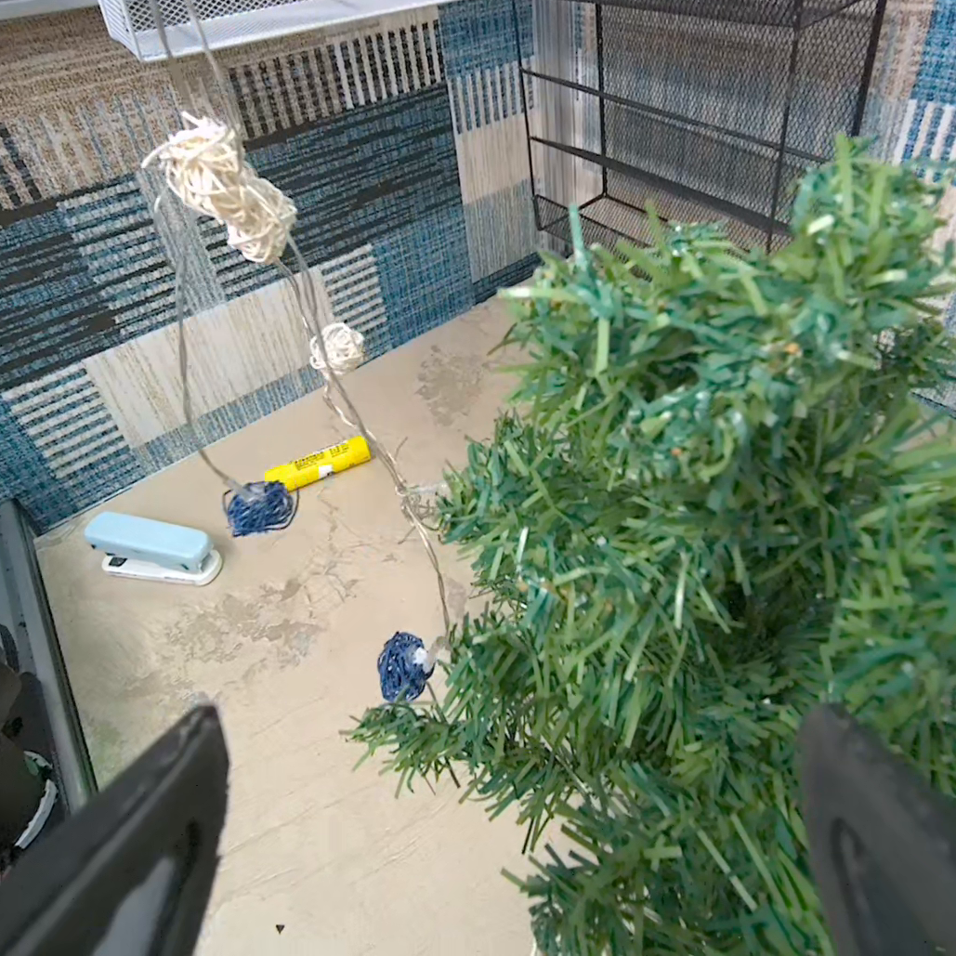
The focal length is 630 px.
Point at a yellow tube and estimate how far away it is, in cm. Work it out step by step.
Position in the image: (317, 465)
Edges: (277, 481), (368, 447)
Size in pixels = sqrt((368 - 277)^2 + (481 - 447)^2) = 97 px
Actual size: about 9.0 cm
Distance = focal length * actual size / size in pixels = 630 * 9.0 / 97 = 58.5 cm
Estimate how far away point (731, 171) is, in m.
0.693
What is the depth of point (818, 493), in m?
0.148
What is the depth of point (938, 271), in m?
0.131
